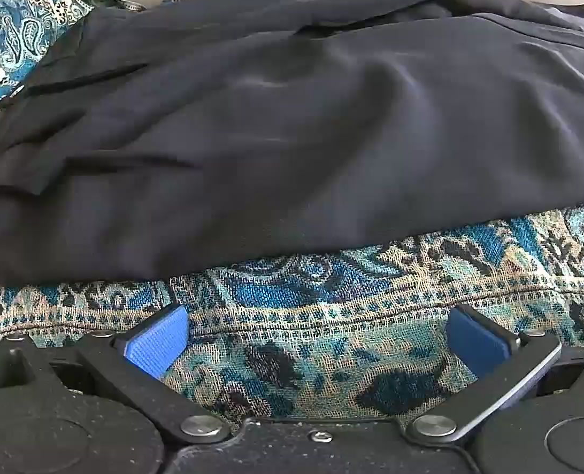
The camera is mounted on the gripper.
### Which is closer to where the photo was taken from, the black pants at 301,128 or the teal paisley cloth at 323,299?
The teal paisley cloth.

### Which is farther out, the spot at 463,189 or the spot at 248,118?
The spot at 248,118.

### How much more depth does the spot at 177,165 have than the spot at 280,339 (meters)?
0.049 m.

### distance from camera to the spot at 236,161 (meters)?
0.197 m.

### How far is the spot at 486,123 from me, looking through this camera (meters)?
0.202 m.

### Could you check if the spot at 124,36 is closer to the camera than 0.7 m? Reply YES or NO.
YES.

